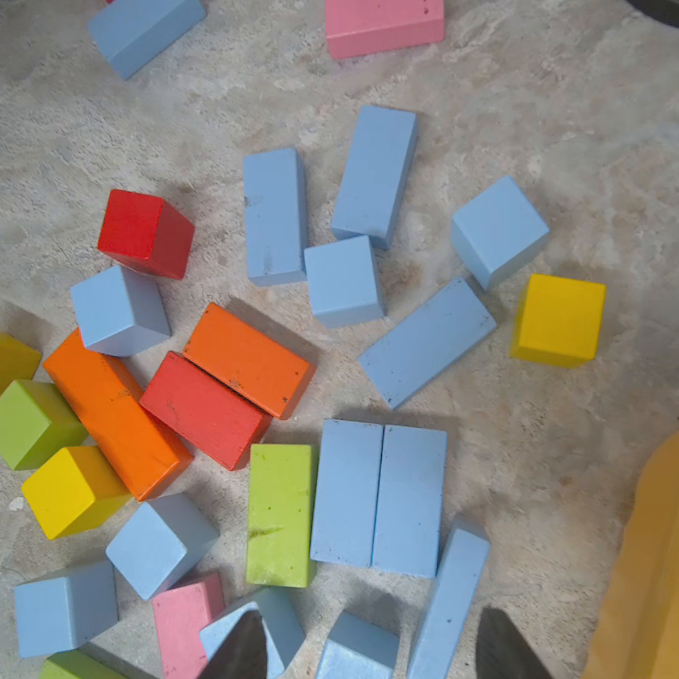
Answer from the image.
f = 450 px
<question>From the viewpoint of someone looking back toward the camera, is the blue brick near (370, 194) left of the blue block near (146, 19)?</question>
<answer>yes</answer>
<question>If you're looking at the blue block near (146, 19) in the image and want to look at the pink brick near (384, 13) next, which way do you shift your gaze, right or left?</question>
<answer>right</answer>
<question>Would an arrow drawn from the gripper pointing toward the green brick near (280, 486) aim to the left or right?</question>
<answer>left</answer>
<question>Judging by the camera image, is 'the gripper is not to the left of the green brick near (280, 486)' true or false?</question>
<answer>true</answer>
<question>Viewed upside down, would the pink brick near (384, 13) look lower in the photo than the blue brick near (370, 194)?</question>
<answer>yes</answer>
